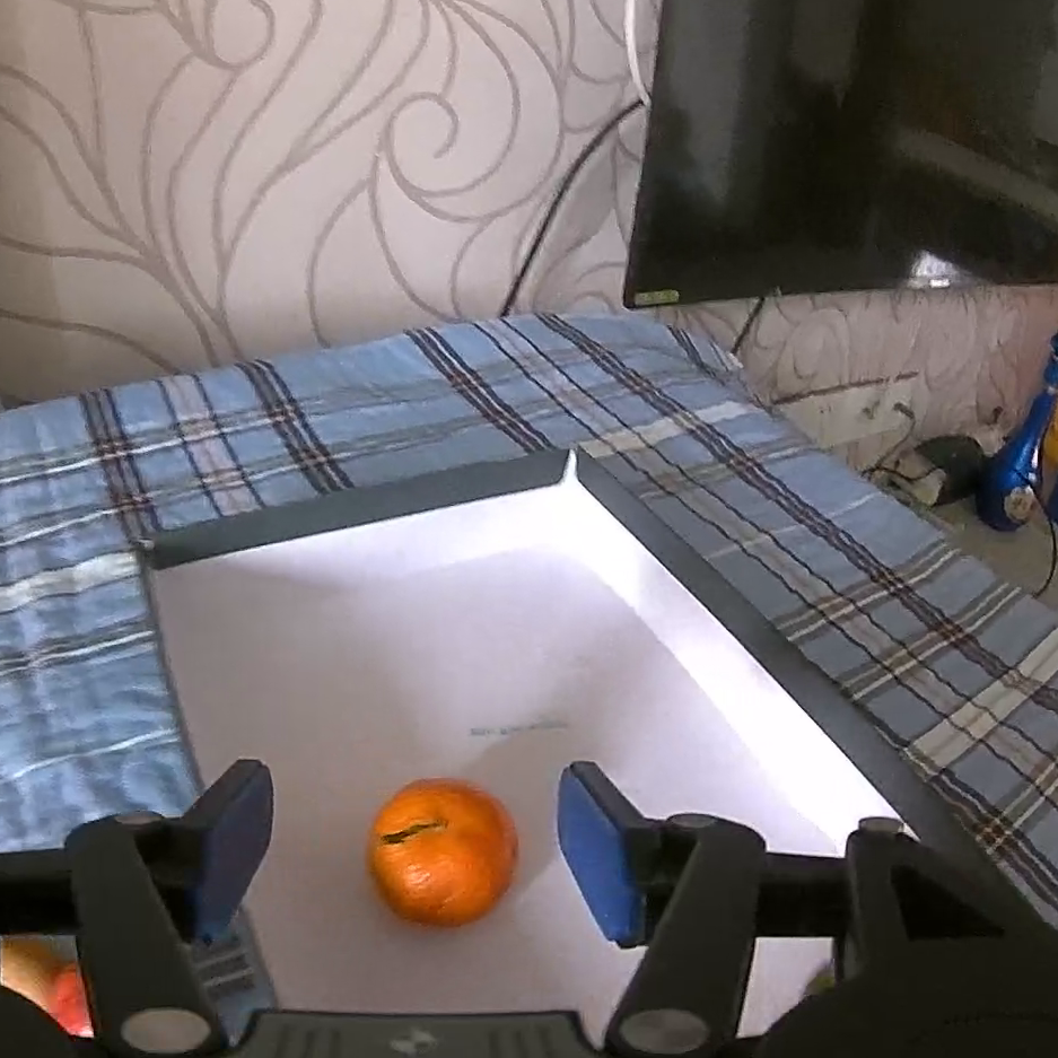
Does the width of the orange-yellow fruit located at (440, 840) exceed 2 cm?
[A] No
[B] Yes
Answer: B
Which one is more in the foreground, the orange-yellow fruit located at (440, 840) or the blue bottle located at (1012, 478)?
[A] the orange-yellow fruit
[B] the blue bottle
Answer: A
